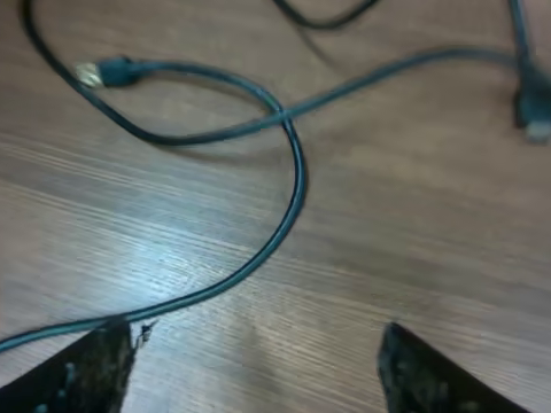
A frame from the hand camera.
How much is the distance from the spot at (x=250, y=337) to the gold-tipped plug @ (x=106, y=72)? Report lengths in meters. Use a full sentence. The estimated distance from the gold-tipped plug @ (x=106, y=72) to the spot at (x=250, y=337) is 0.178m.
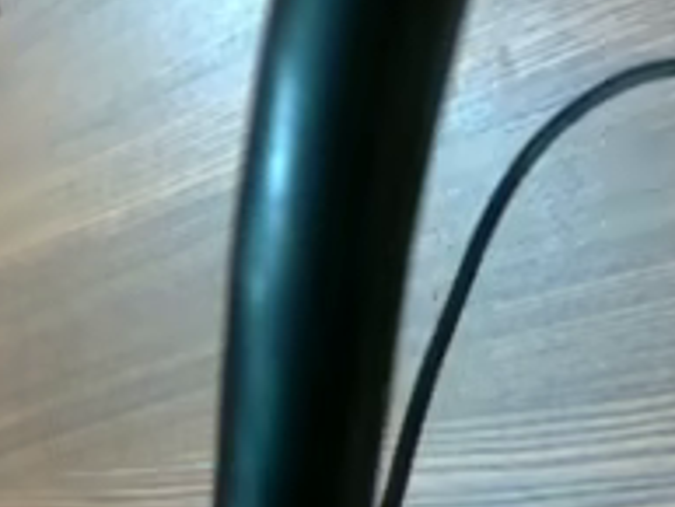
How much is the distance from the spot at (x=599, y=319) to the spot at (x=554, y=260)? Report lengths in meters. Use a full sentence. The estimated distance from the spot at (x=554, y=260) to the spot at (x=599, y=319) is 0.027m.
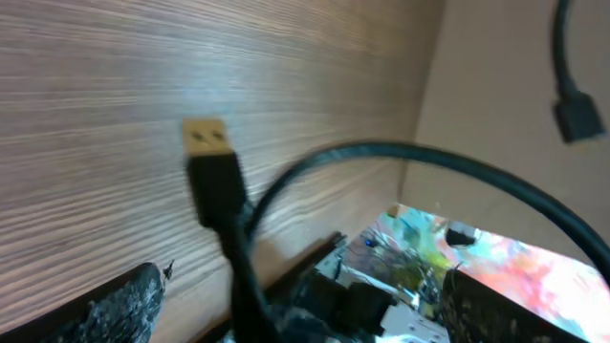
How much is the distance from the spot at (x=517, y=312) to the spot at (x=105, y=207)? Report lengths in meters. Use a full sentence. The estimated distance from the spot at (x=105, y=207) to the spot at (x=517, y=312) is 0.261m.
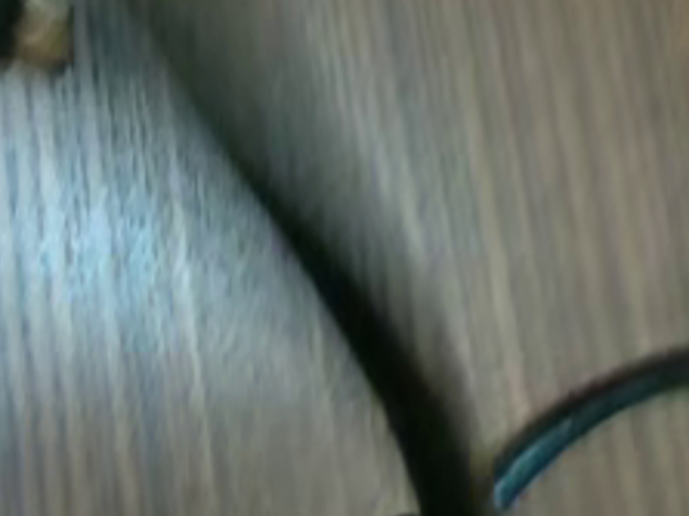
How much is the distance from the spot at (x=523, y=322) to the spot at (x=492, y=140)? Report lengths in meters. Use a full sentence. The estimated distance from the spot at (x=492, y=140) to the spot at (x=523, y=322) is 0.027m.
